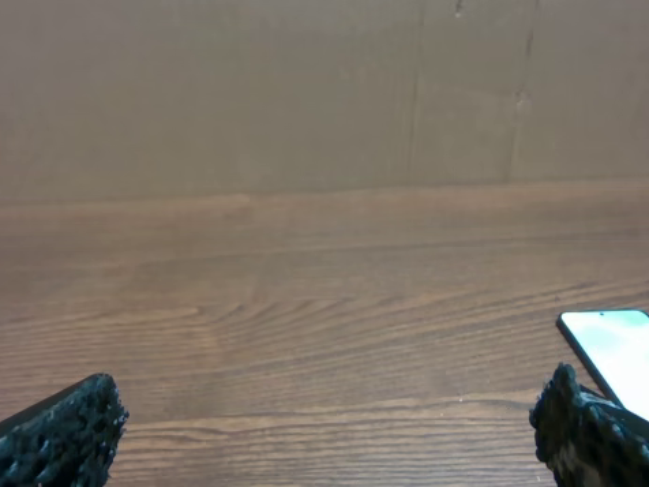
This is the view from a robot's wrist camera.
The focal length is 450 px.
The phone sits 0.314 m from the gripper's fingertips.
